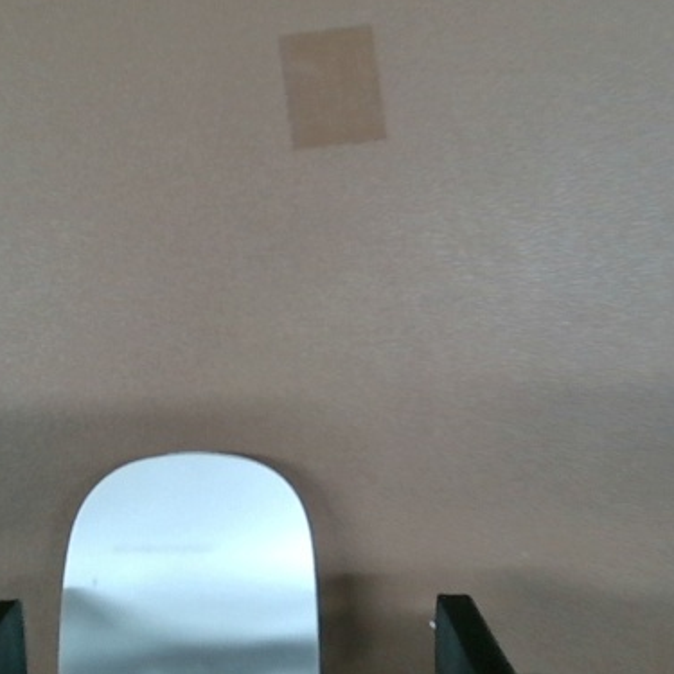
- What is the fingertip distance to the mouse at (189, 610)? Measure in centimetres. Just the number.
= 1.5
